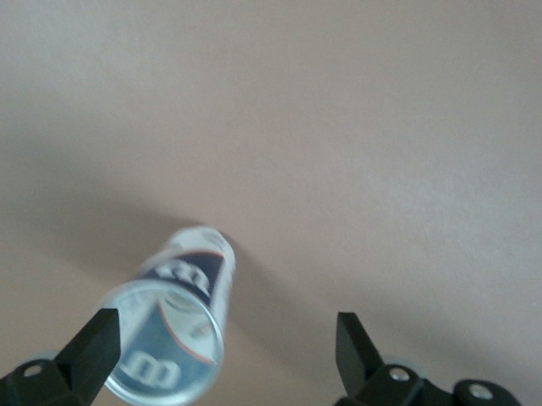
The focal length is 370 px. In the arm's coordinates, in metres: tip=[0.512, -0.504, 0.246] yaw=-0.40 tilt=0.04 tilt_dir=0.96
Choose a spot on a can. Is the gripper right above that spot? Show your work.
Can: pixel (171, 286)
Spot straight below the gripper: (241, 237)
Gap right in the picture ≈ -0.038 m
Gap up in the picture ≈ 0.003 m
Picture right, in the arm's axes = (cos(yaw), sin(yaw)) = (cos(-0.40), sin(-0.40)) = (0.921, -0.389)
Picture up, in the arm's axes = (-sin(yaw), cos(yaw)) = (0.389, 0.921)
Move = gap right × picture right + gap up × picture up = -0.038 × (0.921, -0.389) + 0.003 × (0.389, 0.921) = (-0.034, 0.018) m
Target = tip + move = (0.512, -0.504) + (-0.034, 0.018) = (0.478, -0.486) m
Distance to move = √((-0.034)² + 0.018²) = 0.038 m
Lined up (within 0.02 m)? 0.038 ≥ 0.02, so no
